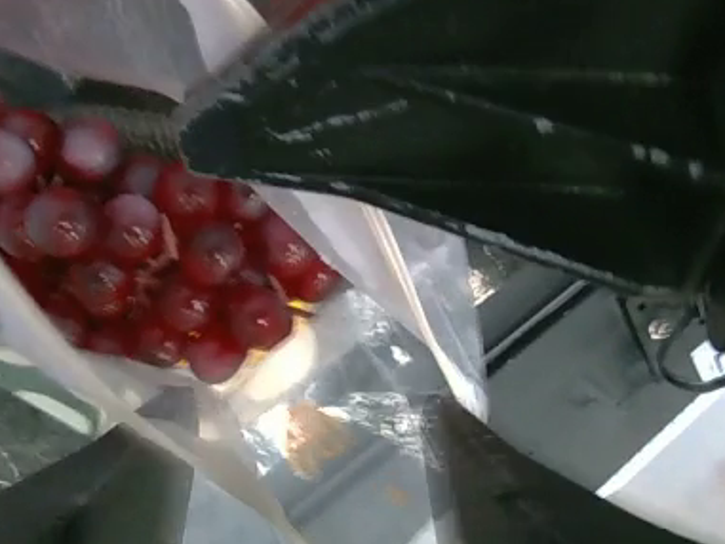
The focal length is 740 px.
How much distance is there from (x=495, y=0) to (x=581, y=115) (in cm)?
1.9

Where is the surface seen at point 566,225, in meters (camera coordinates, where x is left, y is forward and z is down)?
(-0.030, 0.113, -0.007)

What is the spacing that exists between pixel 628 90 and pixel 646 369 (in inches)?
17.21

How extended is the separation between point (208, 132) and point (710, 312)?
0.254ft

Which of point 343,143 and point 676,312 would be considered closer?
point 343,143

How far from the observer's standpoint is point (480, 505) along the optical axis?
0.105m

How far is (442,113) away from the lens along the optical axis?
4.13 inches

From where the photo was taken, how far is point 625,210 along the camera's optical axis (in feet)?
0.366

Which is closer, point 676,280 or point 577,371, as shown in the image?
point 676,280

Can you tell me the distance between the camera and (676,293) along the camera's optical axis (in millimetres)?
110

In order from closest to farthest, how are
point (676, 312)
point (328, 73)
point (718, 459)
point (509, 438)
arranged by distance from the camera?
1. point (328, 73)
2. point (509, 438)
3. point (676, 312)
4. point (718, 459)

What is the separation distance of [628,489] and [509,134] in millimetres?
464

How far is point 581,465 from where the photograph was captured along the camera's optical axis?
0.481m

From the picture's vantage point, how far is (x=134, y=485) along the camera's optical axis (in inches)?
4.33

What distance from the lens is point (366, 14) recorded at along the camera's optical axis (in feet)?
0.306

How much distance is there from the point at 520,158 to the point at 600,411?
1.341 feet

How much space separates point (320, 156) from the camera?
0.116m

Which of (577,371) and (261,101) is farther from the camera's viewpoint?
(577,371)

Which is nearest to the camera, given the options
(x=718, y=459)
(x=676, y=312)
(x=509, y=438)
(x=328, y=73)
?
(x=328, y=73)

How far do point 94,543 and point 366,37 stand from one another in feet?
0.239

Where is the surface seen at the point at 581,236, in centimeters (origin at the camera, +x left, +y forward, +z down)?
(-3.2, 11.2, -0.5)

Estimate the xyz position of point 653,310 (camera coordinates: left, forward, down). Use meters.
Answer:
(-0.187, 0.488, 0.026)

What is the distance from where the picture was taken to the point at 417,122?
0.351ft
